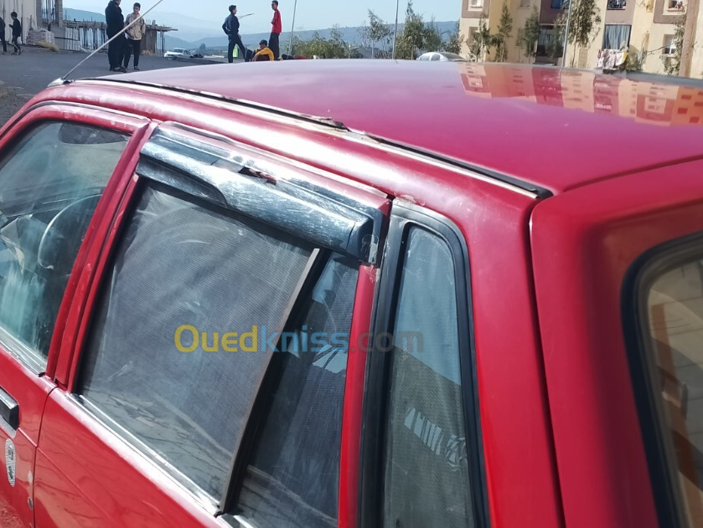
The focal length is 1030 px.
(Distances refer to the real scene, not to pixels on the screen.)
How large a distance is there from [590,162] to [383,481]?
1.76 ft

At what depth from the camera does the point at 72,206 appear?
2.56 meters

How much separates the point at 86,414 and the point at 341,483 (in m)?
0.87

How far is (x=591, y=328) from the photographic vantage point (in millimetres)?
1223

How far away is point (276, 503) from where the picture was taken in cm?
166

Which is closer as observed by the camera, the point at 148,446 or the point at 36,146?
the point at 148,446

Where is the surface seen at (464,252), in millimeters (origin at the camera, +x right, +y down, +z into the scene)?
(150, -15, 1382)

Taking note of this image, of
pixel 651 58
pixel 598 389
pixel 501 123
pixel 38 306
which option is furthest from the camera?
pixel 651 58

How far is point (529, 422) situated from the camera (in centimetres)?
123

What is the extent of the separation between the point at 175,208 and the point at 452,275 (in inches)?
34.6

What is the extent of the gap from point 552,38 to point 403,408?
70.0m

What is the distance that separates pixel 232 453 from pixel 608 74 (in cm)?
152

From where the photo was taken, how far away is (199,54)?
144 feet

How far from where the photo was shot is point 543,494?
119cm

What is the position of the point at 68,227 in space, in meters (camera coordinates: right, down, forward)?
(-0.70, -0.09, 2.53)

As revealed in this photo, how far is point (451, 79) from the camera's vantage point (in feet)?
7.77

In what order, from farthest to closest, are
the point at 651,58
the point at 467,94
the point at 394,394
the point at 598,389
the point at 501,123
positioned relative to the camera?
the point at 651,58
the point at 467,94
the point at 501,123
the point at 394,394
the point at 598,389

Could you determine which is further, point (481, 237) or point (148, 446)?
point (148, 446)

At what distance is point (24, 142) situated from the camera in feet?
9.56

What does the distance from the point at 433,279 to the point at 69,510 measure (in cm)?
118

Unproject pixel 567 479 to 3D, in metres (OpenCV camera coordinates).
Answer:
(0.25, 0.25, 1.18)

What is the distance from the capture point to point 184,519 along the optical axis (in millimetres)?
1808

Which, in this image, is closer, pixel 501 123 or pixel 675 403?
pixel 675 403
